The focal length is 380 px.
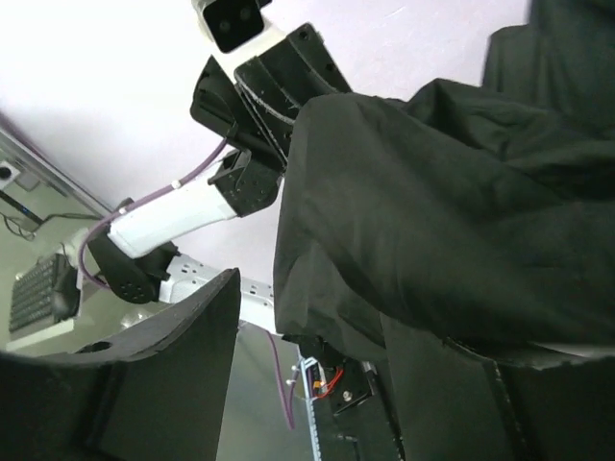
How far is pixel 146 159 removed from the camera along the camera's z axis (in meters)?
0.76

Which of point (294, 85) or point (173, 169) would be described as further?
point (173, 169)

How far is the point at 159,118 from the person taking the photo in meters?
0.72

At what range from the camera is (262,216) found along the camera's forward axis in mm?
863

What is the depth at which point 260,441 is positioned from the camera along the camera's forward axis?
64.2cm

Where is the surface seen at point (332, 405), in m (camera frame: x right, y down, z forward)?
(0.032, 0.274, 0.594)

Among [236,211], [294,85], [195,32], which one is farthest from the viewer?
[195,32]

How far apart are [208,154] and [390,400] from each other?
0.56 meters

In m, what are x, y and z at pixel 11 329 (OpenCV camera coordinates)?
(-0.637, 0.205, 0.786)

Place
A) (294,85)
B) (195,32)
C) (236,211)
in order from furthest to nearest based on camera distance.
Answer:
(195,32), (236,211), (294,85)

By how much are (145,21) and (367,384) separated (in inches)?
27.47

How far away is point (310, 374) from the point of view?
67.9 centimetres

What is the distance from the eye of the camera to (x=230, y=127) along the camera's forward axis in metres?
0.38

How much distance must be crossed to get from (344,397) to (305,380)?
0.367 feet

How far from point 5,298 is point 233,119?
863 mm

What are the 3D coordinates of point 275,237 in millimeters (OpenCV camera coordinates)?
(-87, 11, 895)

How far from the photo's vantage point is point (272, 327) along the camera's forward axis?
22.76 inches

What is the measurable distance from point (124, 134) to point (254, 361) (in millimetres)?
533

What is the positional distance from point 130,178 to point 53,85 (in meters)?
0.20

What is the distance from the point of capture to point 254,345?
852mm

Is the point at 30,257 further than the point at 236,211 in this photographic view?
Yes

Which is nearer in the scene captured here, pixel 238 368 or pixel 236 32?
pixel 236 32

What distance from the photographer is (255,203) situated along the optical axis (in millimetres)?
425
